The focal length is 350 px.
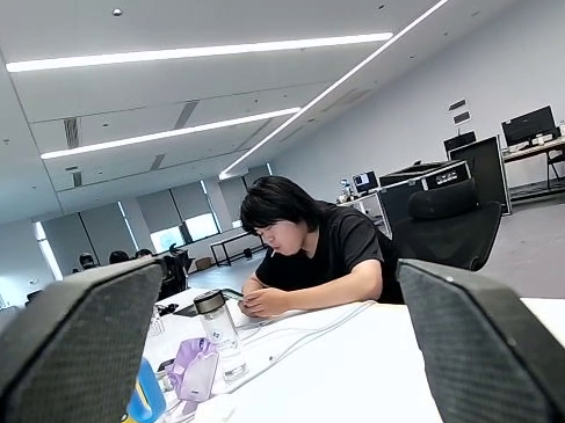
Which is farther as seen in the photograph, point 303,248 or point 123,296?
point 303,248

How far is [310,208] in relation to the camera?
1.148 metres

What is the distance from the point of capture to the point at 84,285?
65 mm

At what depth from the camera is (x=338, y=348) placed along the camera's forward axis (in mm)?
693

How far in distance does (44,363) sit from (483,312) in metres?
0.072

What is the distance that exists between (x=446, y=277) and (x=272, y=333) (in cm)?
88.6

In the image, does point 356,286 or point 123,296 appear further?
point 356,286

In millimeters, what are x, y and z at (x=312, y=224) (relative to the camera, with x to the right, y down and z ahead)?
(99, 43, 1155)

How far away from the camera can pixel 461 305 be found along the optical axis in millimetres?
66

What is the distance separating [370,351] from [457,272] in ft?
2.068

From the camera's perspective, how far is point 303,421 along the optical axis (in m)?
0.494

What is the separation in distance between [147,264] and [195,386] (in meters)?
0.657

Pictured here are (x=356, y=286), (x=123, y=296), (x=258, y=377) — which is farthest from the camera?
(x=356, y=286)

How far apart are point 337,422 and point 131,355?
0.483 metres

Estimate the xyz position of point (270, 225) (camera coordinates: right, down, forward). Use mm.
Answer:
(-37, 46, 1115)

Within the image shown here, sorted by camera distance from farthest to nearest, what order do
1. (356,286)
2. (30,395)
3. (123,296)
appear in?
(356,286) → (123,296) → (30,395)

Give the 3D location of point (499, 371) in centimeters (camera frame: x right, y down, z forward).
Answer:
(3.5, 2.6, 5.6)

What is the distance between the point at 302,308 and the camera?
0.983m

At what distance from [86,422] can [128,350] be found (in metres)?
0.017

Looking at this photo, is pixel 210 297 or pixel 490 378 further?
pixel 210 297

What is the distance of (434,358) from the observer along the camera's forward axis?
0.250 feet

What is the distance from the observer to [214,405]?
59.8cm

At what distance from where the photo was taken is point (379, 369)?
0.568 m
